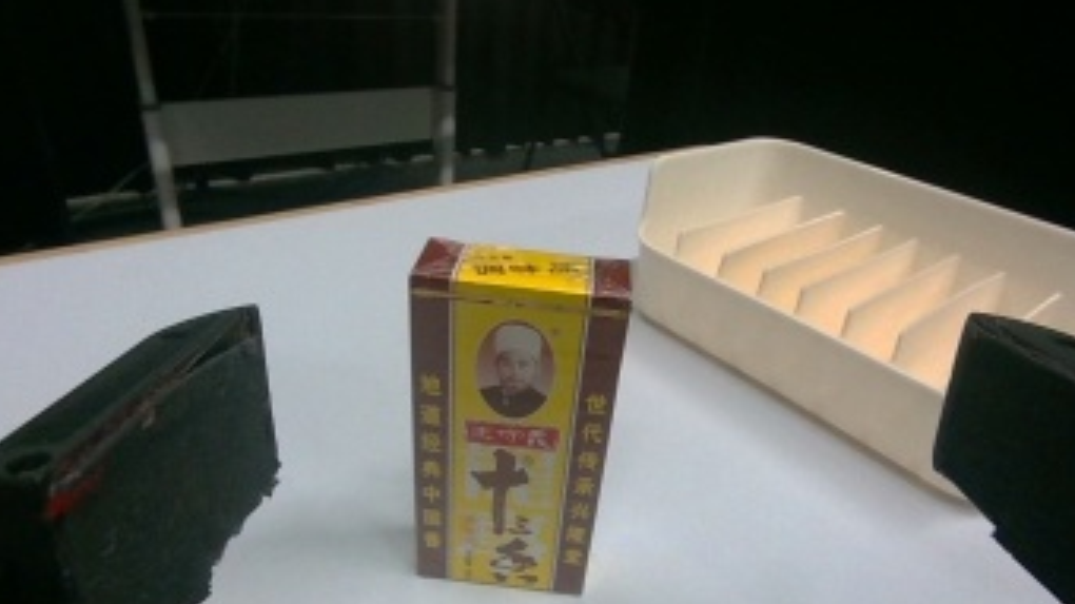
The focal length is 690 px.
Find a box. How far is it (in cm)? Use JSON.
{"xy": [520, 311], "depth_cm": 18.6}
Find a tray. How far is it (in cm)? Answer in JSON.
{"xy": [817, 267], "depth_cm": 38.3}
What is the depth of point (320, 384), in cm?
33.6
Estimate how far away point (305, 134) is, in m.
2.028
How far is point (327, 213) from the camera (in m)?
0.517
